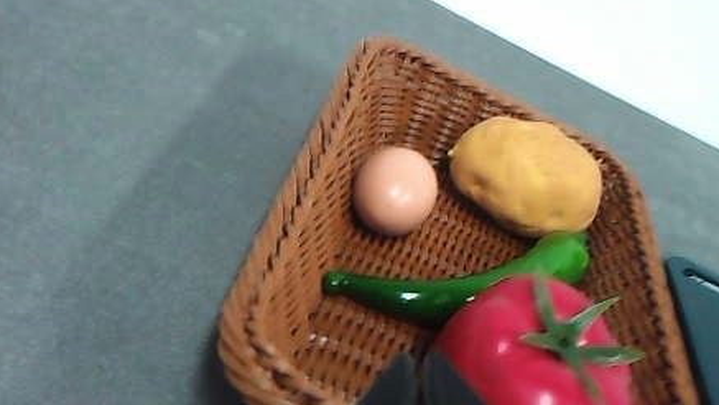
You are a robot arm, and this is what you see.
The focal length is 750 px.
If objects were handed over in order from the top of the image to the bottom, which of the green pepper located at (x=449, y=283) or the round red tomato located at (x=538, y=379) would be handed over first?
the green pepper

Which way should the gripper move sideways to bump into the round red tomato located at (x=538, y=379), right or left, from the camera's view?
right

